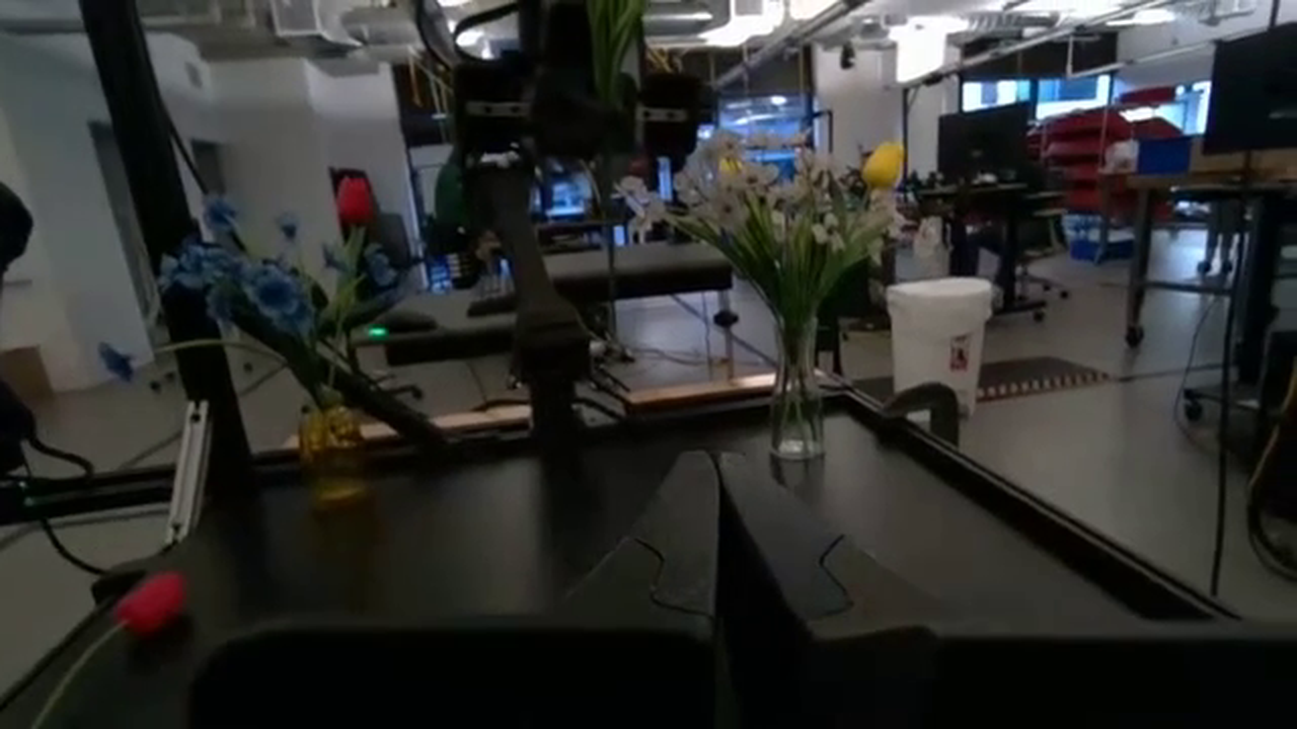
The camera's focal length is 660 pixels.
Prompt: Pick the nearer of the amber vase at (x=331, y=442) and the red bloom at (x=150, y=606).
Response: red bloom

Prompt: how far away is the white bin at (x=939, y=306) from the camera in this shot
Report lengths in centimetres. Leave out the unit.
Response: 277.7

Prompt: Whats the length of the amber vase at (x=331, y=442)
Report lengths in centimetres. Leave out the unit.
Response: 10.0

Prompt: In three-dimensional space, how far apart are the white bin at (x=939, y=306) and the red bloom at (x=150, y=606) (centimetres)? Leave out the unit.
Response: 283.3

